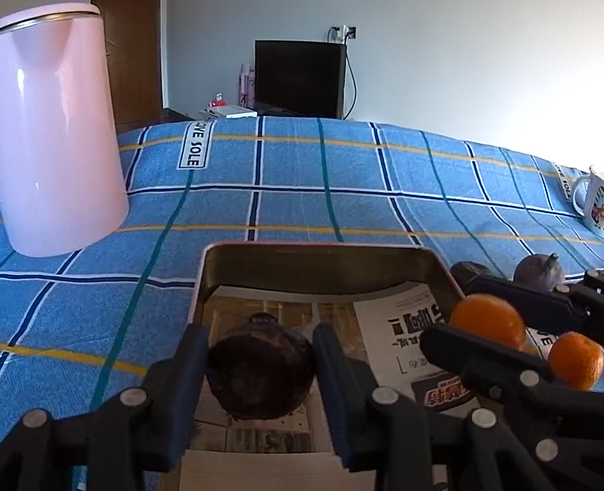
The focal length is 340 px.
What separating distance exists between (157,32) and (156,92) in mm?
823

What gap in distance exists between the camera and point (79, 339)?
16.9cm

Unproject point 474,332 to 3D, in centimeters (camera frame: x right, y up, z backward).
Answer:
(6.9, -3.4, -11.8)

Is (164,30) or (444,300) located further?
(164,30)

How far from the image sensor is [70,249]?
245 millimetres

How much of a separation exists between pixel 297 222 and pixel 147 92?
14.162 ft

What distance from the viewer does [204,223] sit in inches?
11.87

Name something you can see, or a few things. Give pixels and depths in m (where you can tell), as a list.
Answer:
- dark brown round fruit [261, 383]: 0.106 m
- paper-lined tray [313, 251]: 0.212 m
- loose orange [575, 361]
- pink kettle [54, 129]: 0.200 m

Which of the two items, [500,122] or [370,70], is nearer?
[500,122]

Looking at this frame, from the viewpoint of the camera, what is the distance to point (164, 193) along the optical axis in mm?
345

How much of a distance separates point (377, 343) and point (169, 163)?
310 mm

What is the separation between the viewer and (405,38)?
1303 mm

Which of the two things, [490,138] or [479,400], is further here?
[490,138]

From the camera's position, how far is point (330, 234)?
1.006 feet

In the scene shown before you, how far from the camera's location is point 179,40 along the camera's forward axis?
10.295ft

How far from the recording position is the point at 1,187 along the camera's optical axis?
20.0 centimetres

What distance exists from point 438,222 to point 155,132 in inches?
14.29

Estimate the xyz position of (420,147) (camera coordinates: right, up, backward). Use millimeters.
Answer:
(168, 135, -436)
